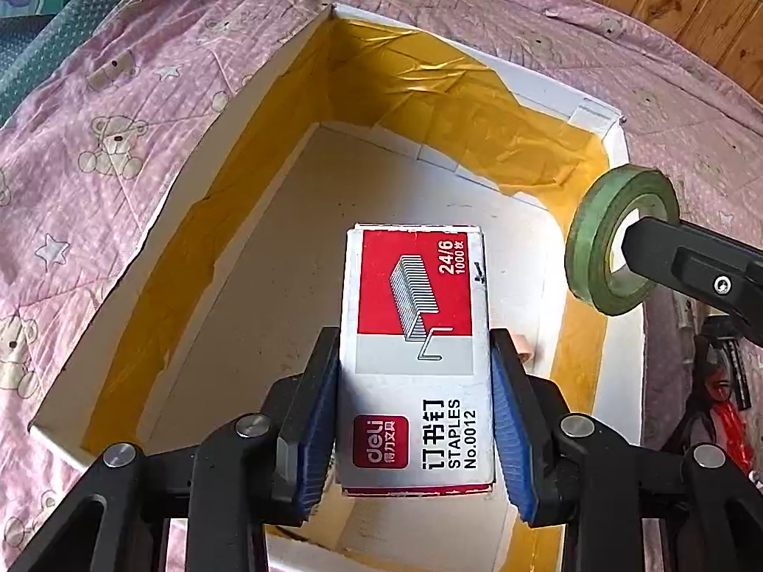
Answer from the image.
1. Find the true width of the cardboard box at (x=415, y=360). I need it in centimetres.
3.6 cm
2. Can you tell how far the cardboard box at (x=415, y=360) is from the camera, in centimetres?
10.6 cm
